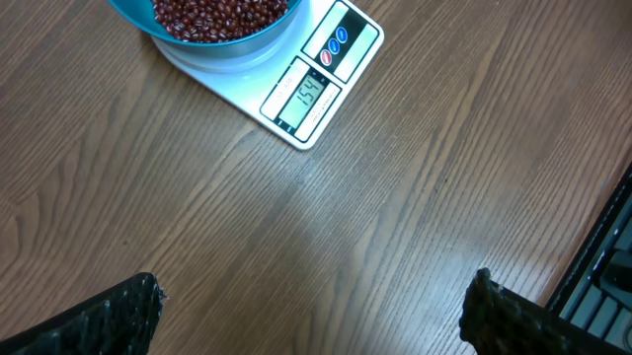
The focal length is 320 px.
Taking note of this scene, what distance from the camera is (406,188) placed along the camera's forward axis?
33.5cm

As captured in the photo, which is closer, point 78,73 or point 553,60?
point 78,73

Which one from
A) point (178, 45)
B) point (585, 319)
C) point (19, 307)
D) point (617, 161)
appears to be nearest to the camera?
point (178, 45)

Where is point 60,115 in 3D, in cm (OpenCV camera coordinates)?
(-25.0, -6.1, 31.0)

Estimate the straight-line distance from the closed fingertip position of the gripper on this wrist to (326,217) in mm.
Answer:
231

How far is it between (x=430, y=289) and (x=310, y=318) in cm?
12.7

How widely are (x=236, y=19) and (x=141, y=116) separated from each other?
136 mm

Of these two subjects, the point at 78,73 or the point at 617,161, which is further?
the point at 617,161

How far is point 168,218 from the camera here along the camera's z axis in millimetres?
312

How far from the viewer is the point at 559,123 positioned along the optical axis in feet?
1.167

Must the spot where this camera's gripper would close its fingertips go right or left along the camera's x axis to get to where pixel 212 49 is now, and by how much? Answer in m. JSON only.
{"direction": "left", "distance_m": 0.075}

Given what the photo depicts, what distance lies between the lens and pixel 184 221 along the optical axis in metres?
0.313

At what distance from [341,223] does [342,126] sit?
10.0 centimetres

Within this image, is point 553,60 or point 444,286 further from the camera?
point 553,60

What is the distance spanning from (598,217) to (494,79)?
19.4cm

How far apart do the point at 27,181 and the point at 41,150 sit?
33 mm

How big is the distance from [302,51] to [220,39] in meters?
0.080

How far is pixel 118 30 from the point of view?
32.0 cm

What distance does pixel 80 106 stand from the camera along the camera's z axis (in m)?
0.312

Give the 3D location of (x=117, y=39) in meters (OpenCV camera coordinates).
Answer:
(-0.201, -0.139, 0.319)

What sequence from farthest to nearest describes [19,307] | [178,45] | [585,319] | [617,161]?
[617,161]
[585,319]
[19,307]
[178,45]

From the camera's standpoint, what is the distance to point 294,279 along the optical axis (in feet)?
1.047

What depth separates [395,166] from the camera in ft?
1.101

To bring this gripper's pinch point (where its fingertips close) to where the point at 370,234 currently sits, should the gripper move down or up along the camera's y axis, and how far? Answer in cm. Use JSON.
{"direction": "down", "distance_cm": 2.3}

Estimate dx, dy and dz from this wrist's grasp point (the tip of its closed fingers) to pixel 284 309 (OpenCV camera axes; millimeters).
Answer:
(-31, 96, 221)

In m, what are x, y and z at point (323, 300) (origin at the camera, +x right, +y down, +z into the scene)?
(0.007, 0.122, 0.321)

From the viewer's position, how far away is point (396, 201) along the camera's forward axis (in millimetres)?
333
